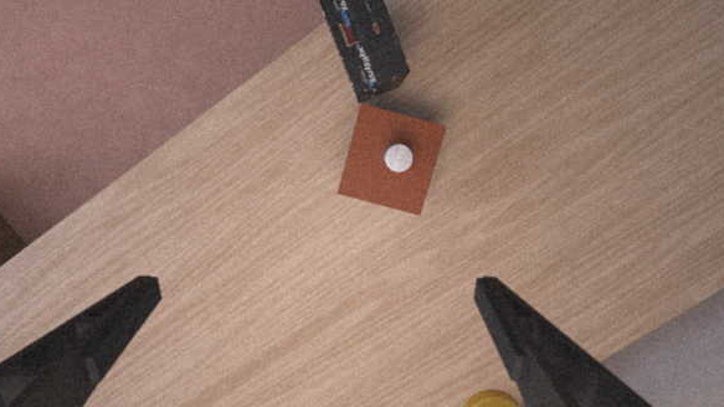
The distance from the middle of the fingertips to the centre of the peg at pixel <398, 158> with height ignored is 2 inches.
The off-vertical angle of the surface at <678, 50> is 90 degrees.
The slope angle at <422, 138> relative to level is 0 degrees.
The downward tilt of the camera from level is 79 degrees.
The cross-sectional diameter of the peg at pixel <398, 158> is 1 inch.
